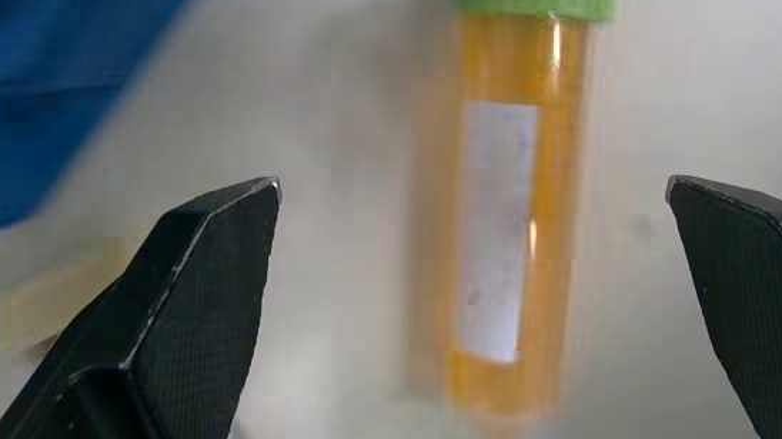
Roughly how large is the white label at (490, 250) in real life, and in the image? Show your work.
True span: about 5.8 cm
Endpoints: (482, 357), (502, 102)
Span in the image = sqrt((502 - 482)^2 + (357 - 102)^2) = 256 px
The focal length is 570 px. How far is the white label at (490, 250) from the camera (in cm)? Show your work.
Distance from the camera = focal length * true span / span in the image = 570 * 5.8 / 256 = 12.9 cm
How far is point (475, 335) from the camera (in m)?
0.13
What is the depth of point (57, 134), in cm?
13.6
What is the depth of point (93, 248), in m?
0.14
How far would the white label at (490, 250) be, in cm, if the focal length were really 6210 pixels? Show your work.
Distance from the camera = focal length * true span / span in the image = 6210 * 5.8 / 256 = 140.7 cm
